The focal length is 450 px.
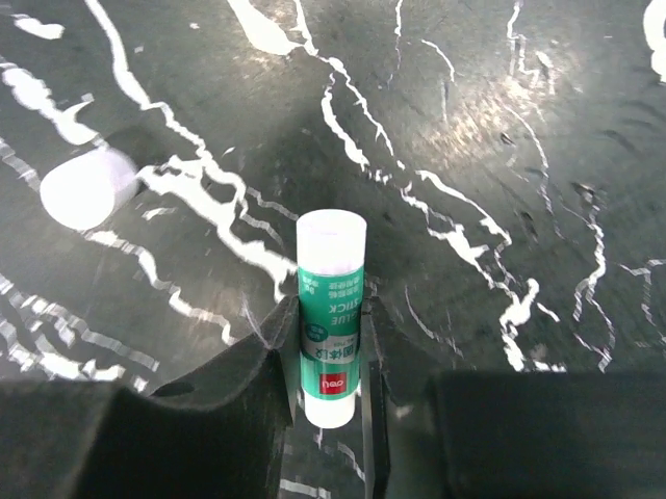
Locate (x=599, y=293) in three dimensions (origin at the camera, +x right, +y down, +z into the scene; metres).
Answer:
(0.106, 0.018, 0.173)

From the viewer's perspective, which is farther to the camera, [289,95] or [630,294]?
[630,294]

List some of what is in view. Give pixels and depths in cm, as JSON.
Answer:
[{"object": "green-and-white glue stick", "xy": [331, 312], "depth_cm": 13.1}, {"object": "white cap", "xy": [87, 189], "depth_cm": 13.9}]

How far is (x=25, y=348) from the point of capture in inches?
7.52

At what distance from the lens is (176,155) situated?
15.4cm

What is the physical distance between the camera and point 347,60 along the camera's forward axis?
0.458 ft

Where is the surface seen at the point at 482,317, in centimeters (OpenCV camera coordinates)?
(6.1, 2.8, 17.9)

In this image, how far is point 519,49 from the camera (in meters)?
0.136

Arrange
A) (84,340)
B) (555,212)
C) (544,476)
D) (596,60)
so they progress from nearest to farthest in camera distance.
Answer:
(544,476) → (596,60) → (555,212) → (84,340)

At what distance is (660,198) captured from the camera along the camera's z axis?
0.156 meters

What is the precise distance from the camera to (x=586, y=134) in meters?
0.147

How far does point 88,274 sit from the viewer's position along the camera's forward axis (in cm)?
17.5

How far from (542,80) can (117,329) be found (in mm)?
182

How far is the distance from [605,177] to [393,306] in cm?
8.9

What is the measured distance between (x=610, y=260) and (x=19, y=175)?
8.49 inches

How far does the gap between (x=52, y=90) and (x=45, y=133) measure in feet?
0.048

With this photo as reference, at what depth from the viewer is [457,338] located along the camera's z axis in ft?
0.603

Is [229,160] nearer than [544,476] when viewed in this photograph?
No
